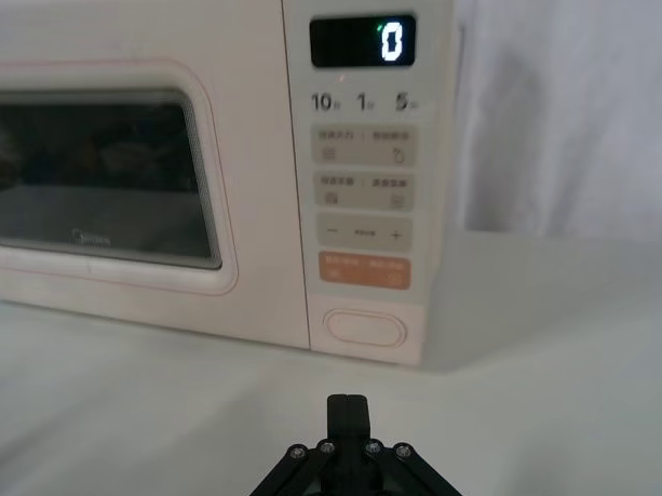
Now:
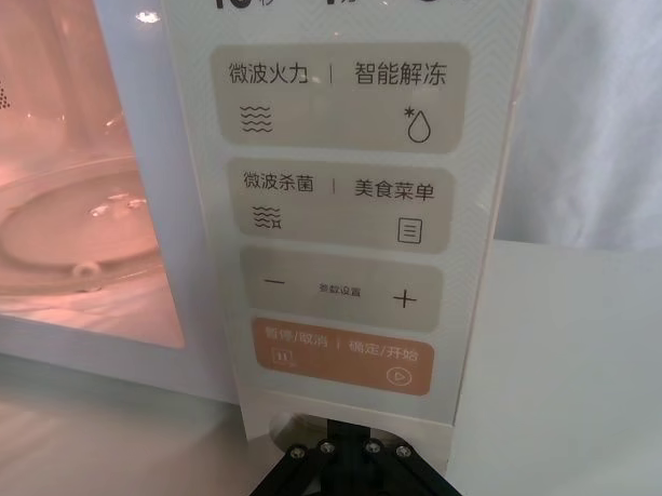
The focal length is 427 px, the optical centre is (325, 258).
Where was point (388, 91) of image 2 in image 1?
[386, 142]
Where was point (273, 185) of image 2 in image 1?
[335, 182]
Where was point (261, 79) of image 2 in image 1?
[332, 137]
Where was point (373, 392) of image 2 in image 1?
[381, 290]
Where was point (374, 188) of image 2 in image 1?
[380, 182]
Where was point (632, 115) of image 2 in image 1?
[567, 138]
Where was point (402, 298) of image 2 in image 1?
[394, 235]
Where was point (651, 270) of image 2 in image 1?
[577, 249]
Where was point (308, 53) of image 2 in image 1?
[353, 128]
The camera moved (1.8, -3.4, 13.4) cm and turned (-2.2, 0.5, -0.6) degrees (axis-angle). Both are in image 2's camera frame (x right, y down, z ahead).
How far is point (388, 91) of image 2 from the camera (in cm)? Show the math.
In image 1: (386, 142)
Lens distortion: small
With the camera's turn undone = (386, 142) rotated by (2.2, -0.5, 0.6) degrees = (384, 125)
Parallax in y = 125 - 91 = 34 px
Pixels from centre = 125 - 258 = -133 px
Depth = (focal length * move down - pixels from centre * move ahead) / parallax = (427 * (-3.4) - (-133) * 13.4) / 34 = (-1451.8 - (-1782.2)) / 34 = 330.4 / 34 = 9.7 cm
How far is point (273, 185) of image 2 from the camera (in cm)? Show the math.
In image 1: (335, 182)
Lens distortion: small
With the camera's turn undone = (335, 182) rotated by (2.2, -0.5, 0.6) degrees = (332, 165)
Parallax in x = 332 - 273 = 59 px
Pixels from centre = 332 - 325 = 7 px
Depth = (focal length * move right - pixels from centre * move ahead) / parallax = (427 * 1.8 - 7 * 13.4) / 59 = (768.6 - 93.8) / 59 = 674.8 / 59 = 11.4 cm
